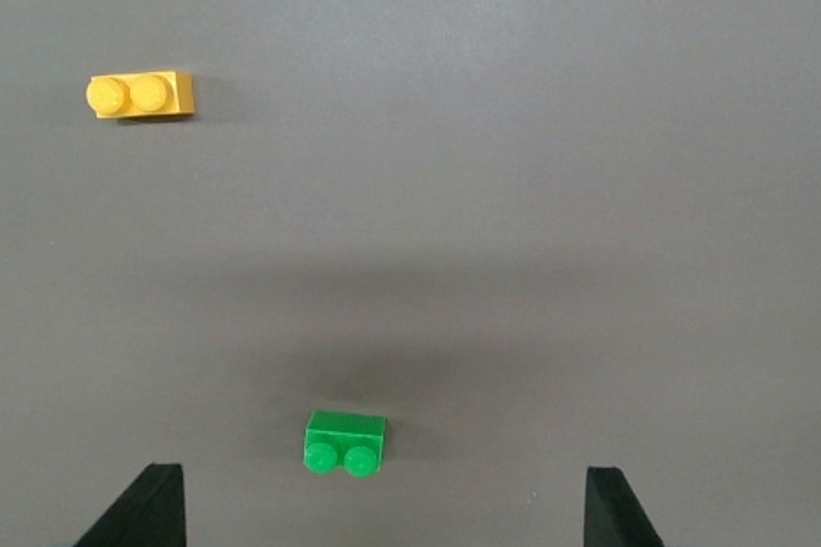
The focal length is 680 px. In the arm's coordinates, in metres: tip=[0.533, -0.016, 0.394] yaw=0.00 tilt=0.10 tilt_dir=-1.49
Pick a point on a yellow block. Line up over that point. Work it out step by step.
Yellow block: pixel (150, 94)
Spot straight below the gripper: (414, 211)
Error right in the image ≈ -0.189 m
Error up in the image ≈ 0.097 m
Image right, in the arm's axes = (cos(yaw), sin(yaw)) = (cos(0.00), sin(0.00)) = (1.000, 0.000)
Image up, in the arm's axes = (-sin(yaw), cos(yaw)) = (0.000, 1.000)
Move = error right × image right + error up × image up = -0.189 × (1.000, 0.000) + 0.097 × (0.000, 1.000) = (-0.189, 0.097) m
Target = tip + move = (0.533, -0.016) + (-0.189, 0.097) = (0.344, 0.081) m
Length of the move = √((-0.189)² + 0.097²) = 0.212 m
Already lined up (within 0.02 m)? 0.212 ≥ 0.02, so no
